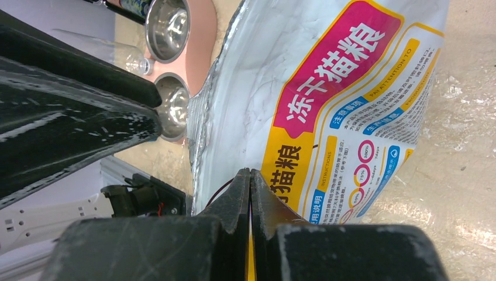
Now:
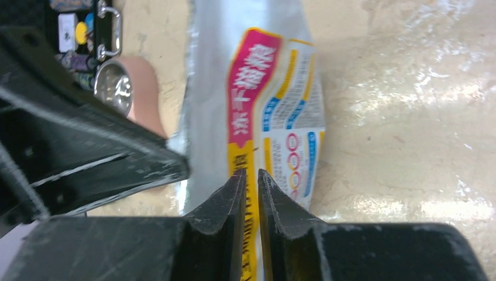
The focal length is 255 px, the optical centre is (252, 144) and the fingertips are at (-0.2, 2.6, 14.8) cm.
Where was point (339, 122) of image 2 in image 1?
[430, 138]
